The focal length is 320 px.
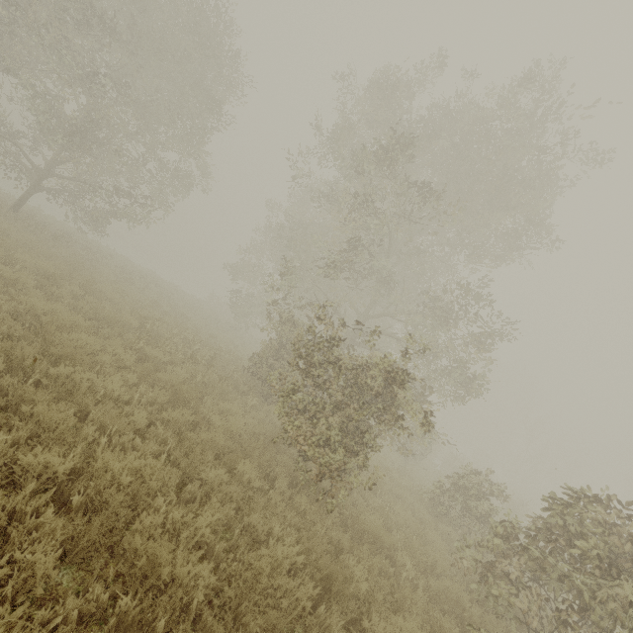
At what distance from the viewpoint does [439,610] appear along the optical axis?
214 inches

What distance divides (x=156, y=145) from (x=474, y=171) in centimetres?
1645

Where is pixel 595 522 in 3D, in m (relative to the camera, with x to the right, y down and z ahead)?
(5.09, 3.75, 5.76)

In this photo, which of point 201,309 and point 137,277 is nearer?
point 137,277

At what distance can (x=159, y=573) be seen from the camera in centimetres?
296

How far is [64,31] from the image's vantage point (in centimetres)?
1116

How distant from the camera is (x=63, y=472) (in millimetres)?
3637

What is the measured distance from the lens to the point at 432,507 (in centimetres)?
1066

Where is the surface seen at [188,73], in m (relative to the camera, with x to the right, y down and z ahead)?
(-6.78, -12.85, 16.75)

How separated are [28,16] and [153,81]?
178 inches

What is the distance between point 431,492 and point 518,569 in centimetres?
509

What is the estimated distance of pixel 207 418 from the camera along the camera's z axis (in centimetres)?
689

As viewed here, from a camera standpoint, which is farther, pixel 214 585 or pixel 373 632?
pixel 373 632

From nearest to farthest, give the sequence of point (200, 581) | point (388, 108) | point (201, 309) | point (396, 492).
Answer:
point (200, 581), point (396, 492), point (388, 108), point (201, 309)

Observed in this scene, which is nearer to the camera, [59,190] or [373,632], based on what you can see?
[373,632]

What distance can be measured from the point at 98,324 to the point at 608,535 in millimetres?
12112

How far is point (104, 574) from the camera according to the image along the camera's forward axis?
10.5 feet

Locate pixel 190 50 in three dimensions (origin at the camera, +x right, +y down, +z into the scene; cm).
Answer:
(-565, -1189, 1417)

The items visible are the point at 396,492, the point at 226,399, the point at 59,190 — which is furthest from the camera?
the point at 59,190

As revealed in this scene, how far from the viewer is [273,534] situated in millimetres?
4895

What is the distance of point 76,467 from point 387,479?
9219 millimetres

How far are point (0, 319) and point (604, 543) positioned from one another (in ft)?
35.9
